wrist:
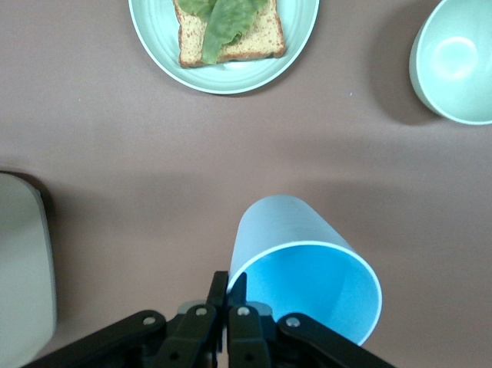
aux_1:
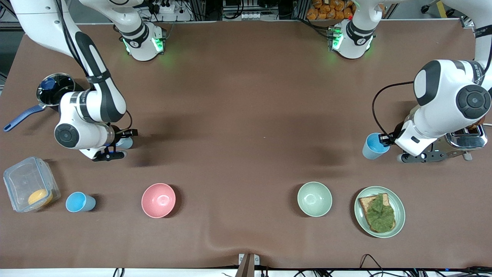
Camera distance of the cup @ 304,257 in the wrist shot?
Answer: The camera is 22.1 cm from the cup @ 304,257 in the wrist shot.
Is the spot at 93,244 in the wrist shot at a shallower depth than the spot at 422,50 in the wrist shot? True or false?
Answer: False.
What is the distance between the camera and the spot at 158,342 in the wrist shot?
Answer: About 10.8 cm.
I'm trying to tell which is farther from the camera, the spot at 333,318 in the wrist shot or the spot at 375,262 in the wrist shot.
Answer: Looks like the spot at 375,262 in the wrist shot.
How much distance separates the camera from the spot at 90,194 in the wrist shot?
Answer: 38.3 cm from the camera.
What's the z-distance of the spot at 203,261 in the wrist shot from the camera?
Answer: The spot at 203,261 in the wrist shot sits about 39.9 cm away.
